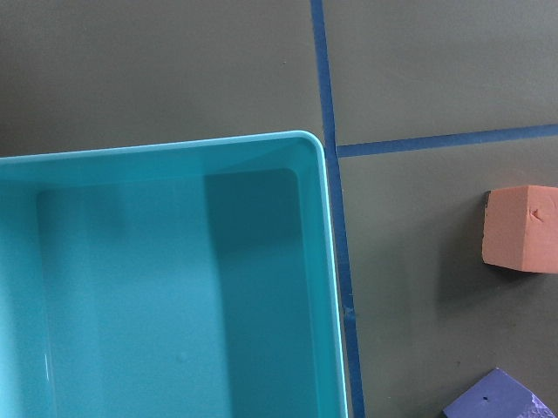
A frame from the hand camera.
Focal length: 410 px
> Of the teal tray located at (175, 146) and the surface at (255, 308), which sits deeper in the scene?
the surface at (255, 308)
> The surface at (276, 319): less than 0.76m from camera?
yes
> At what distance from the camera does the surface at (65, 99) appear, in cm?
Depth: 34.1cm.
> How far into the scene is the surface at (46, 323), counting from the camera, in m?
That's 0.338m.
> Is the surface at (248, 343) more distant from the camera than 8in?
yes
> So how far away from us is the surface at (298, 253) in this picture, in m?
0.340m or so.
